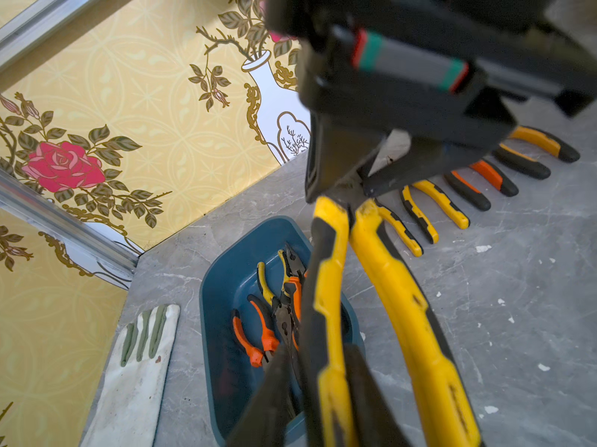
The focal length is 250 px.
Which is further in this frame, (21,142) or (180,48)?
(21,142)

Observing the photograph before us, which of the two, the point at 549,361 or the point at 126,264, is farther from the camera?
the point at 126,264

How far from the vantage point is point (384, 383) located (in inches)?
9.76

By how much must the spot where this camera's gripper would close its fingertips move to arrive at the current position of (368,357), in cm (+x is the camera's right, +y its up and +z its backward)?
(7.0, -8.7, -17.2)

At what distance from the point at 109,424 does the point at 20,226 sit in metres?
0.417

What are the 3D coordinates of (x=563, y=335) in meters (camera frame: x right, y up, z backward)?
(0.225, -0.090, -0.202)

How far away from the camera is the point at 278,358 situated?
0.094m

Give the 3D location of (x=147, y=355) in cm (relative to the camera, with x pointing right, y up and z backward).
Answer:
(-24.1, -19.9, -42.4)

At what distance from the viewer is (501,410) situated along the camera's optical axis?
0.196m

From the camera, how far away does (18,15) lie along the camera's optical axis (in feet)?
1.229

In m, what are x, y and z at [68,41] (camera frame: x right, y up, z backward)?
(-0.377, 0.281, -0.426)

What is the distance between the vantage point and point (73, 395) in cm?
48.1

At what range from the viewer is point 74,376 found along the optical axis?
49.5cm

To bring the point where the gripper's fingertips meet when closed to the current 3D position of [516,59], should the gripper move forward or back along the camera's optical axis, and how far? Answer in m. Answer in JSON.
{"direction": "back", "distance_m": 0.042}

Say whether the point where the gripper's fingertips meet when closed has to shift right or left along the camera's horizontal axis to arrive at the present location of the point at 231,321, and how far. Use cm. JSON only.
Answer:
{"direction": "left", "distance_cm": 9.7}

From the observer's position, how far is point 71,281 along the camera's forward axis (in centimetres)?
56.8

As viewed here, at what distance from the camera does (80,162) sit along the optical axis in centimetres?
54.1

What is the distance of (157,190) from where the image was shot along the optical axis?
2.010ft

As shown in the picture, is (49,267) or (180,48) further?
(49,267)

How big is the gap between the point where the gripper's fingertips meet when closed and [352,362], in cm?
2.1

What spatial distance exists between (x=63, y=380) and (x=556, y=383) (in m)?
0.701

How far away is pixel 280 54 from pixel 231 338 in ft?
1.622

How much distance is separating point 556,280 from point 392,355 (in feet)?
0.552

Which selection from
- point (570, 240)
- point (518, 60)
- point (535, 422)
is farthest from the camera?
point (570, 240)

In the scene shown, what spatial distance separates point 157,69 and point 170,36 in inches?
2.42

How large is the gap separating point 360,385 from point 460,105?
0.077 m

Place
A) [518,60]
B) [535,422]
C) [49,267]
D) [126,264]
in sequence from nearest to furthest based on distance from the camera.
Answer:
[518,60] → [535,422] → [49,267] → [126,264]
